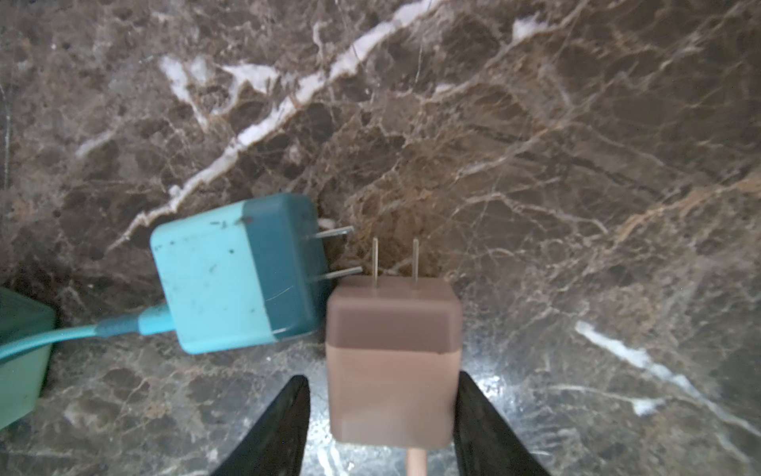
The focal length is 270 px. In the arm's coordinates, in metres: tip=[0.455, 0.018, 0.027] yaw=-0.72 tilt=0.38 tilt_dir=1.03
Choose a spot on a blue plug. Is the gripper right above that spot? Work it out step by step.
Blue plug: pixel (230, 272)
Spot straight below the gripper: (377, 388)
Gap right in the image ≈ -0.042 m
Gap up in the image ≈ 0.042 m
Image right, in the arm's axes = (cos(yaw), sin(yaw)) = (cos(-0.72), sin(-0.72)) = (0.752, -0.659)
Image up, in the arm's axes = (-sin(yaw), cos(yaw)) = (0.659, 0.752)
Move = gap right · image right + gap up · image up = -0.042 · (0.752, -0.659) + 0.042 · (0.659, 0.752) = (-0.004, 0.059) m
New position = tip + move = (0.455, 0.018) + (-0.004, 0.059) = (0.451, 0.077) m
Distance to move = √((-0.004)² + 0.059²) = 0.059 m
Lined up (within 0.02 m)? 0.059 ≥ 0.02, so no
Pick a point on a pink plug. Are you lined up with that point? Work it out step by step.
Pink plug: pixel (393, 358)
Spot straight below the gripper: (377, 388)
Gap right in the image ≈ 0.006 m
Gap up in the image ≈ 0.019 m
Image right, in the arm's axes = (cos(yaw), sin(yaw)) = (cos(-0.72), sin(-0.72)) = (0.752, -0.659)
Image up, in the arm's axes = (-sin(yaw), cos(yaw)) = (0.659, 0.752)
Move = gap right · image right + gap up · image up = 0.006 · (0.752, -0.659) + 0.019 · (0.659, 0.752) = (0.017, 0.010) m
New position = tip + move = (0.455, 0.018) + (0.017, 0.010) = (0.472, 0.028) m
Distance to move = √(0.017² + 0.010²) = 0.01972 m
Lined up (within 0.02 m)? 0.01972 < 0.02, so yes
